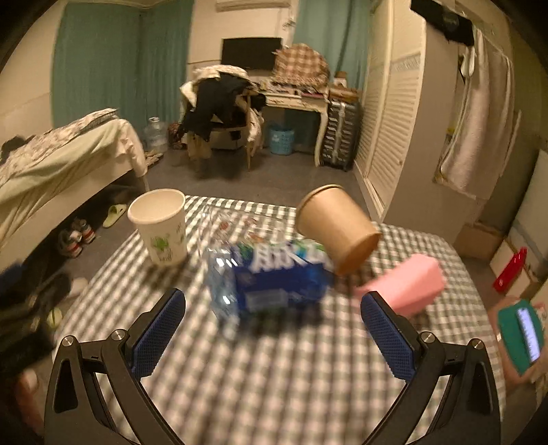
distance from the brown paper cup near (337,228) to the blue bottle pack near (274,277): 10.2 cm
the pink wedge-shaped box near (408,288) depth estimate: 17.4 cm
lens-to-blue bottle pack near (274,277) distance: 17.3 cm
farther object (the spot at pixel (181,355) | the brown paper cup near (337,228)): The brown paper cup near (337,228)
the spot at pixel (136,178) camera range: 129.6 cm
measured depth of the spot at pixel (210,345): 17.0 cm
